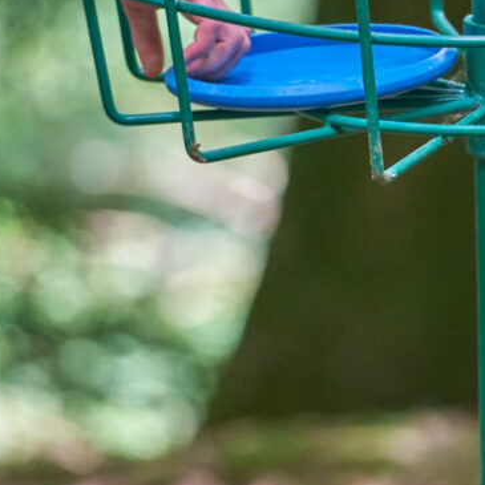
sensor-to-plastic flying disc at pixel column 318, row 72 distance: 1.8 m.
viewer distance to the point at column 230, row 48: 1.8 m.
